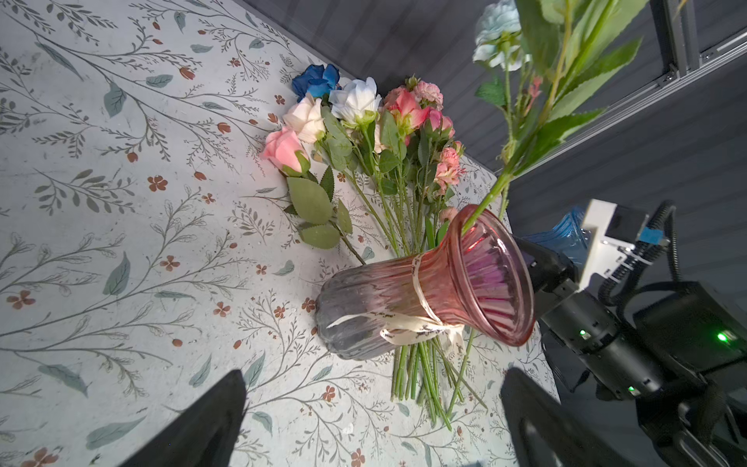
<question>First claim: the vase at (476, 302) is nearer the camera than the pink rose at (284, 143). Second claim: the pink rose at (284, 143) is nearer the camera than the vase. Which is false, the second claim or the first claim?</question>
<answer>the second claim</answer>
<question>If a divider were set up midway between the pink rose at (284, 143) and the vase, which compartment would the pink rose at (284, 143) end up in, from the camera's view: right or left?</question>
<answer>left</answer>
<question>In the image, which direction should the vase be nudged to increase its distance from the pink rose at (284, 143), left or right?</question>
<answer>right</answer>
